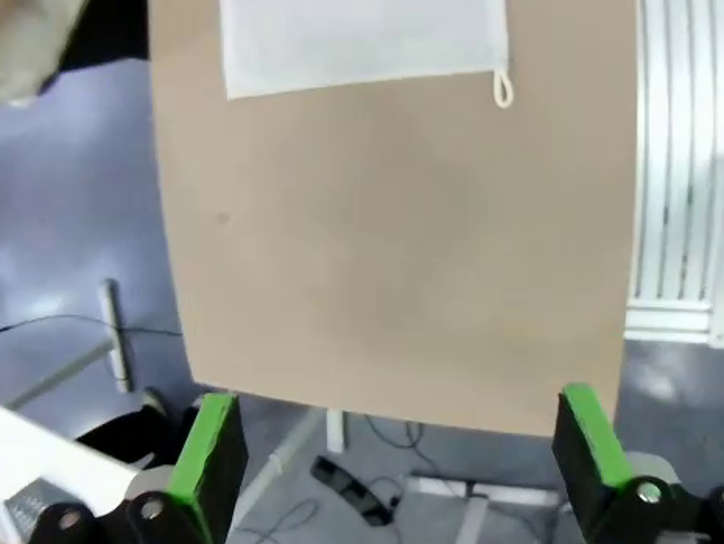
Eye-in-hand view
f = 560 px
Estimate the distance from the camera to point (220, 273). Give it in mm.
=> 748 millimetres
If I drew a straight line from point (86, 415) to point (140, 376), how long would it be? Give it in mm.
=> 550 millimetres
Could you work out the distance between point (614, 324) and point (220, 273)? Give it in mm.
=> 501 millimetres
is point (614, 324) more distant from the lens than point (140, 376)
Answer yes or no.
=> No
For point (642, 150) and point (86, 415), which is farther from the camera?
=> Point (86, 415)
What distance separates point (511, 340) from point (642, 150)? Give it in mm.
=> 289 millimetres
